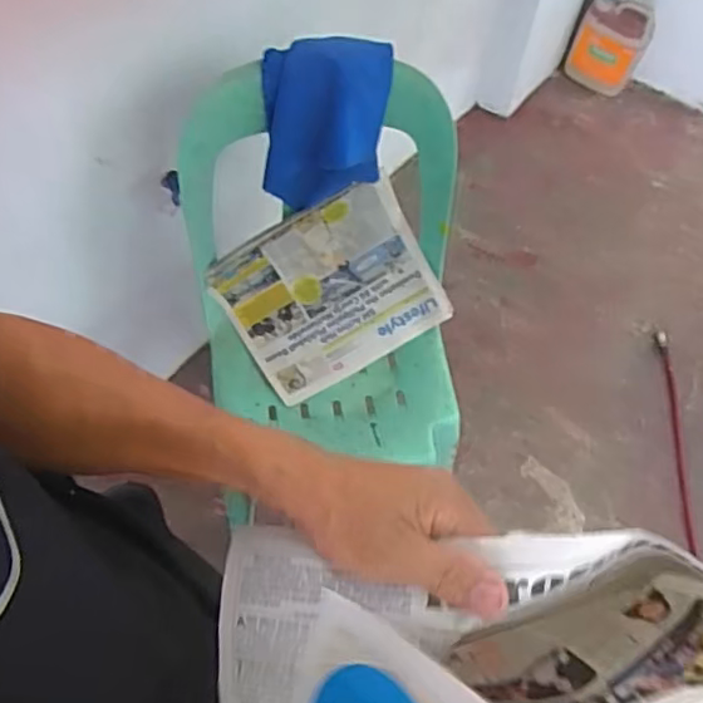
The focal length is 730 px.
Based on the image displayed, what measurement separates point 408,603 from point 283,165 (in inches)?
31.38

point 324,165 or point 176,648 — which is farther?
point 324,165

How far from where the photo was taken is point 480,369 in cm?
164.3

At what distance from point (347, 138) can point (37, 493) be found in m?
0.772

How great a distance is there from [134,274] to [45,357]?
0.796 metres

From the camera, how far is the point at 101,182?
1082mm

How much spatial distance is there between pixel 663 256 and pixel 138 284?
1292mm

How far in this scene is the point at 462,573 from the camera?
14.36 inches

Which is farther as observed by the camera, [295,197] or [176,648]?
[295,197]

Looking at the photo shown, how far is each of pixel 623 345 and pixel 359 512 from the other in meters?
1.471

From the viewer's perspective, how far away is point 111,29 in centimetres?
95.6

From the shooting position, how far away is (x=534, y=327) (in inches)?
67.27

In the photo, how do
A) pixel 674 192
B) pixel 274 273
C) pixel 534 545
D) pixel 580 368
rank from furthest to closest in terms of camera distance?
pixel 674 192 > pixel 580 368 > pixel 274 273 > pixel 534 545

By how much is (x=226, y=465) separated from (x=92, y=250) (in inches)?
31.39

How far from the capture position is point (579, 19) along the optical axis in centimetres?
192.6

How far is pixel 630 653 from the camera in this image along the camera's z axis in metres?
0.450

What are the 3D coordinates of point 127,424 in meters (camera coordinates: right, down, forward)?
(-0.130, 0.043, 0.421)

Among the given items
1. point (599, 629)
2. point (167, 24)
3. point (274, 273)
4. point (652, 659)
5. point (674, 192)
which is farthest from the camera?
point (674, 192)

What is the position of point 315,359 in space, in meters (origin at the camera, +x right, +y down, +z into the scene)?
(-0.060, 0.014, 1.216)

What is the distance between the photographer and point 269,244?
115.8 cm

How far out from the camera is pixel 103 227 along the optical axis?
1.121 meters

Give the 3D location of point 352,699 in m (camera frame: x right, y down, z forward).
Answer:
(0.000, 0.191, 0.398)
